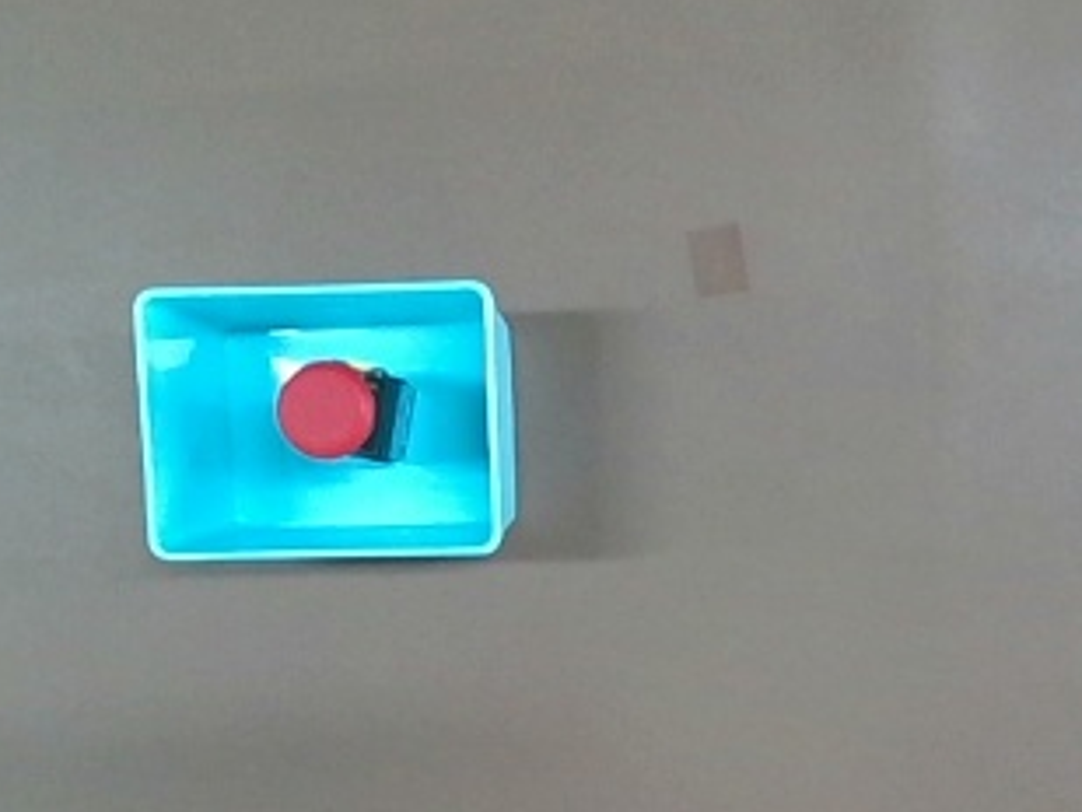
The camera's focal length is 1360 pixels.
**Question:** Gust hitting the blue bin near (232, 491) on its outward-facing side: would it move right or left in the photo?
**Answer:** right

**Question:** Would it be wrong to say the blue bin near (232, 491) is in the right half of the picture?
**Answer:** yes

